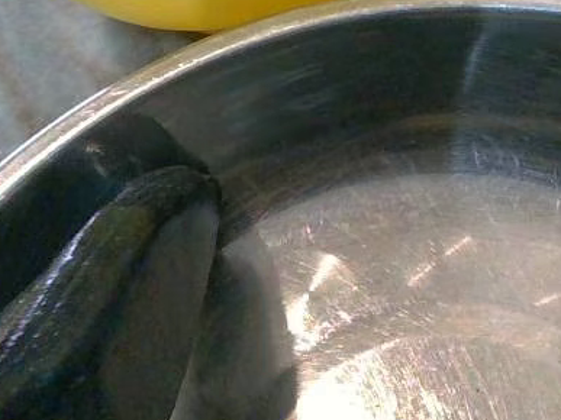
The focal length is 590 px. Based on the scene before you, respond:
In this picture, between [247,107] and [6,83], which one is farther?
[6,83]

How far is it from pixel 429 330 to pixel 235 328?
33 millimetres

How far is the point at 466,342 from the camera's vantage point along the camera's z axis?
9.5 centimetres

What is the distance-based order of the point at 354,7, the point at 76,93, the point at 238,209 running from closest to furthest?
the point at 354,7 < the point at 238,209 < the point at 76,93

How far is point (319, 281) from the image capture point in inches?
4.10

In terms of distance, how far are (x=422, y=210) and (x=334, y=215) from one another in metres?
0.016

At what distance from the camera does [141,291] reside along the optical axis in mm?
72

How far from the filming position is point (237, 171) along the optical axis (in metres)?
0.107

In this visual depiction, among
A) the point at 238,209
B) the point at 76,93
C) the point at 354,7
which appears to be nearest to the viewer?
the point at 354,7

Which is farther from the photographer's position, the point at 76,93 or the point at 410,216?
the point at 76,93

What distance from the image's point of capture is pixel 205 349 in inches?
4.06

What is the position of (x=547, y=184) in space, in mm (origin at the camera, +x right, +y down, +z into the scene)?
(48, -4, 101)

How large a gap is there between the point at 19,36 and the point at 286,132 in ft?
0.284

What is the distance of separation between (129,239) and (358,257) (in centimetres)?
4.4

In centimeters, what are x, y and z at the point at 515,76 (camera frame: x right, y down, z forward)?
(3.9, -2.2, 9.2)

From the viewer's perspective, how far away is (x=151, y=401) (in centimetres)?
7.7

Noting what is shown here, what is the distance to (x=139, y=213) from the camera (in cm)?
8.0

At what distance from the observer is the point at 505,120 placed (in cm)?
9.8

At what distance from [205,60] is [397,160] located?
0.131 feet

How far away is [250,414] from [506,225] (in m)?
0.053

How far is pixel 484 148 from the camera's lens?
0.102m

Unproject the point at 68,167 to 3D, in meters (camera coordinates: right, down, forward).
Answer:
(-0.031, -0.007, 0.091)
